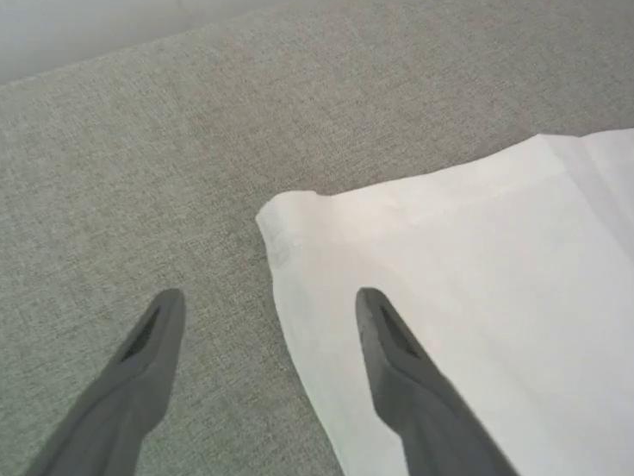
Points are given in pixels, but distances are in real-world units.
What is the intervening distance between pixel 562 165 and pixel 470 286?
92mm

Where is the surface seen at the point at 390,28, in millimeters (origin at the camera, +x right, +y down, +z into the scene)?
(39, -112, 230)

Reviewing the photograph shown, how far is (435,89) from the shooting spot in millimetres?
216

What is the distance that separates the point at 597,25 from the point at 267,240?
27.6cm

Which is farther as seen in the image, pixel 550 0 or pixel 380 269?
pixel 550 0

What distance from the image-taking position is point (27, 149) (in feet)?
0.489

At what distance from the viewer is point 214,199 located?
15.9 cm

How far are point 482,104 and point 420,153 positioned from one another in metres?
0.054

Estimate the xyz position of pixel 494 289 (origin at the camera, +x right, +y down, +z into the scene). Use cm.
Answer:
(6.9, 2.0, 17.2)

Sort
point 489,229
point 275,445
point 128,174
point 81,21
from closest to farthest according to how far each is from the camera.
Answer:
point 275,445 < point 128,174 < point 489,229 < point 81,21

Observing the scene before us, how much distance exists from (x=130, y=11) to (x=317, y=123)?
17.5cm

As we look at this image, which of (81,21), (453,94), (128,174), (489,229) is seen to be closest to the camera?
(128,174)

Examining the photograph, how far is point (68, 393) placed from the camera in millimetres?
120

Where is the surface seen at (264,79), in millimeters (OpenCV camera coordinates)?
(-24, -71, 191)

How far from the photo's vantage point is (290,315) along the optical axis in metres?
0.147

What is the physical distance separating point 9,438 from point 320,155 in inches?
5.69

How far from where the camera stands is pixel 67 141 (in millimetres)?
154

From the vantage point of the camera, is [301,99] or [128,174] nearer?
[128,174]

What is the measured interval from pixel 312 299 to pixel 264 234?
3.0cm

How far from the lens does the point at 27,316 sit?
0.126 meters

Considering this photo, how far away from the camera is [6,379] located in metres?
0.117

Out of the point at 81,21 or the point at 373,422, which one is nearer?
the point at 373,422

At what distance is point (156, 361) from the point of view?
0.257ft
